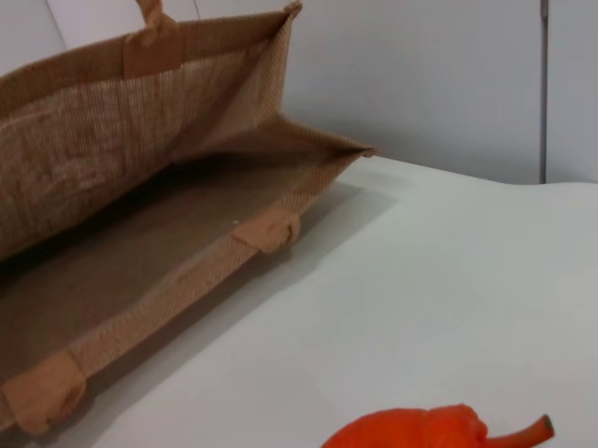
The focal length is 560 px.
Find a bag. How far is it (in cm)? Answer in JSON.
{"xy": [156, 168], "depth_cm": 50.4}
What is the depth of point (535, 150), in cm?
43.2
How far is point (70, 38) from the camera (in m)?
0.891
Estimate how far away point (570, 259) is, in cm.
33.4
